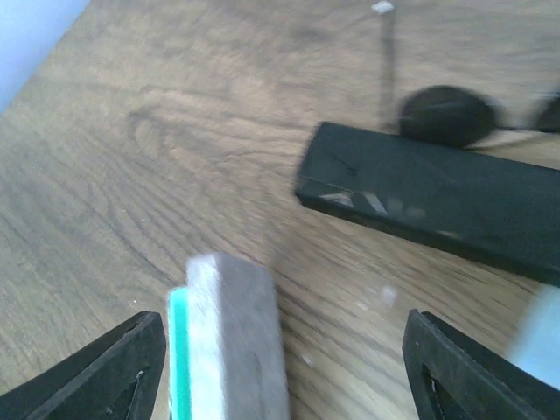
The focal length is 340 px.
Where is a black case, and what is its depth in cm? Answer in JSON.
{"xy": [479, 207], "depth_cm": 17.4}
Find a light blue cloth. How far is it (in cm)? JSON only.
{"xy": [33, 25], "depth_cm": 46.5}
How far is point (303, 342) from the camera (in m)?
0.215
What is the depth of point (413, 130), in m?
0.204
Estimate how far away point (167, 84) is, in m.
0.341
